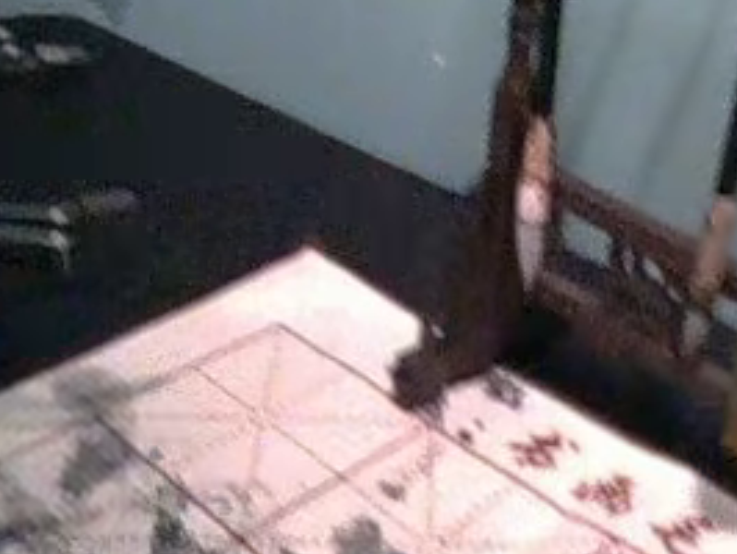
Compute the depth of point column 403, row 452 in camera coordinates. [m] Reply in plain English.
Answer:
I'd say 0.447m.
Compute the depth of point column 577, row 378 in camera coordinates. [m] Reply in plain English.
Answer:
I'd say 0.487m.
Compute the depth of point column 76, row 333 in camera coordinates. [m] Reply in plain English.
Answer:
I'd say 0.521m.
